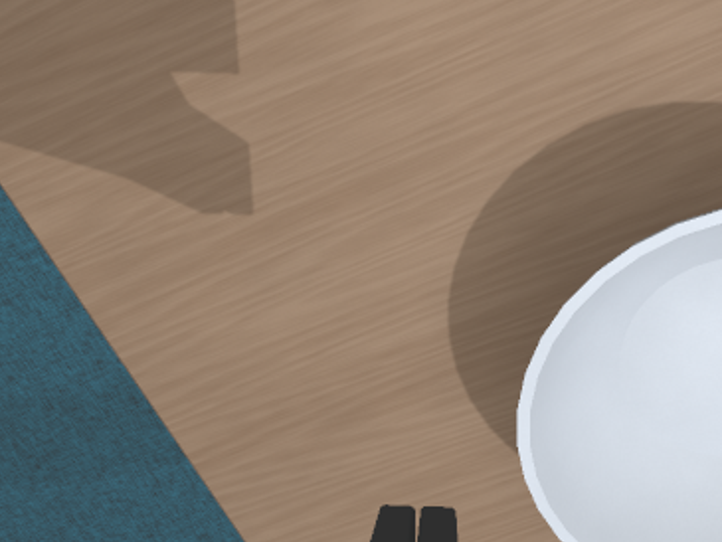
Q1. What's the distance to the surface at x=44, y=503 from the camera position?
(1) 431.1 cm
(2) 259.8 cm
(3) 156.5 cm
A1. (3) 156.5 cm

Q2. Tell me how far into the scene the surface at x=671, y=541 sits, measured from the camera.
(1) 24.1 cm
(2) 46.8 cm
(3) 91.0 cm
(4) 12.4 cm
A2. (1) 24.1 cm

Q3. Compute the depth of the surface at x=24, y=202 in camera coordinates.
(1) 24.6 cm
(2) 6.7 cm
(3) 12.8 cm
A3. (1) 24.6 cm

